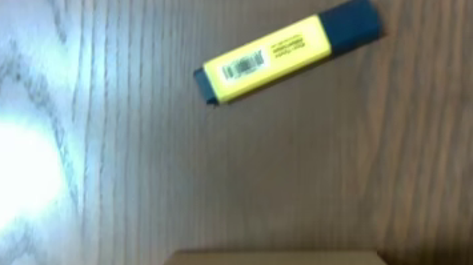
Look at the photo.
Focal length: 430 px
**how wide the dark blue cap seen at x=349, y=20 is? Report lengths in mm. Number only.**
34

